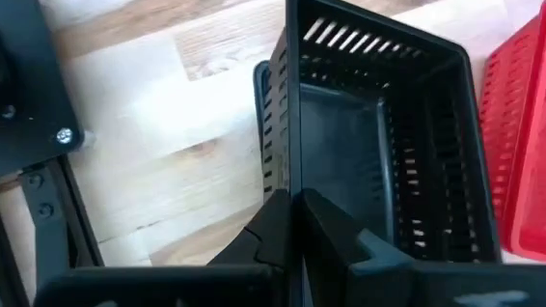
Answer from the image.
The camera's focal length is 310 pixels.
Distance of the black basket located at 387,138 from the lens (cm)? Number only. 18.8
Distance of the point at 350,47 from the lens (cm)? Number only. 15.6
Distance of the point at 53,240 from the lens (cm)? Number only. 18.5
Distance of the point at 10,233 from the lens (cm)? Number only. 21.0
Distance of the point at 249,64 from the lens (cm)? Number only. 22.9
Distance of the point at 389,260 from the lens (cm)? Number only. 6.1
